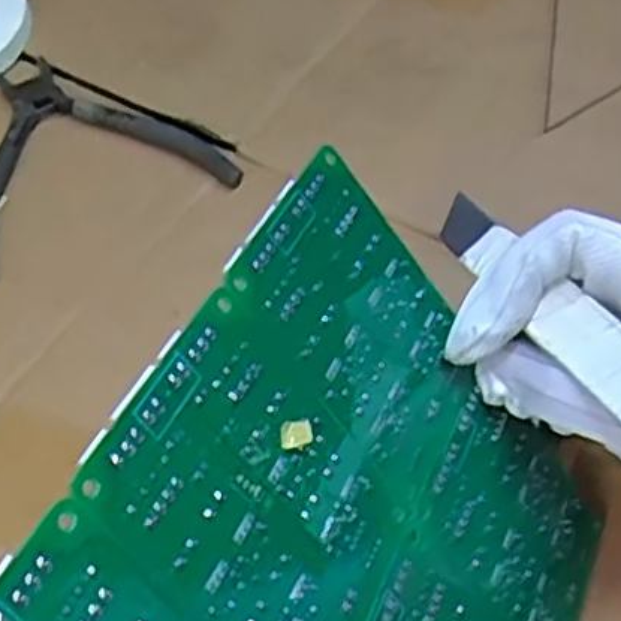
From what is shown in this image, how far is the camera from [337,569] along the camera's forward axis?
24.5 centimetres

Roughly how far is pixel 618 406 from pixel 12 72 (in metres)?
0.387

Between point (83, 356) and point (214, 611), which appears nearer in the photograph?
point (214, 611)

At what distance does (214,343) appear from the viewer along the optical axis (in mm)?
234

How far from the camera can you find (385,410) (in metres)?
0.275

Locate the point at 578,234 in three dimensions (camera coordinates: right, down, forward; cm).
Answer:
(8.1, -2.3, 28.8)

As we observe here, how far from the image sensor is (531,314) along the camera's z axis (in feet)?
0.971

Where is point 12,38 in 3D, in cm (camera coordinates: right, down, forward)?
(-16.3, -14.9, 52.2)

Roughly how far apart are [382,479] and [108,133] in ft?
0.945

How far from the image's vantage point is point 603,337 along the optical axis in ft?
0.928

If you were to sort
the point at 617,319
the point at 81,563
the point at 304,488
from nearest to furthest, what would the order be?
the point at 81,563
the point at 304,488
the point at 617,319

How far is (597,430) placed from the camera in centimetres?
28.4

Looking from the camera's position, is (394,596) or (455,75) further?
(455,75)

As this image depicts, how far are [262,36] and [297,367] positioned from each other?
12.89 inches

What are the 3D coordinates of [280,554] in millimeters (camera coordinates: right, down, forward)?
(-7, 59, 232)

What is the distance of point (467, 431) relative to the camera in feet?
0.994

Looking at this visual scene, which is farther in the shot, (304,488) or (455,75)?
(455,75)

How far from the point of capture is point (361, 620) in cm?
24.7

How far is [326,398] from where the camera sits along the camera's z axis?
0.853ft

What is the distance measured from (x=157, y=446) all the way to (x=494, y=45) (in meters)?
0.387

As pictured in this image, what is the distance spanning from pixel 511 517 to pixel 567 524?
0.034 metres

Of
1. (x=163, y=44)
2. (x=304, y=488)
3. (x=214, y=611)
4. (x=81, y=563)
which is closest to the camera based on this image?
(x=81, y=563)

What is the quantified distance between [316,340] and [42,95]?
0.303m
